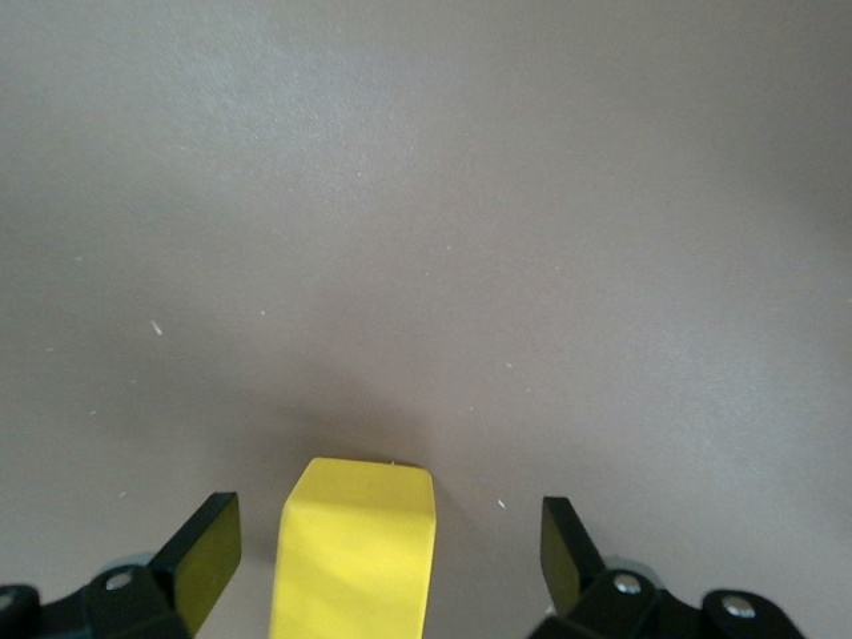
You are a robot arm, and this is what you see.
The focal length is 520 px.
(1) From the wrist camera's point of view, how high or low is the yellow block relative to the gripper's aim (mm)? Just the number. Count up as positive.
Solution: -7
(2) How far is the yellow block from where the picture was taken (mm)? Just the number.
Solution: 158
(3) does the gripper need to shift right to line up with the yellow block
(yes/no)
Solution: No.
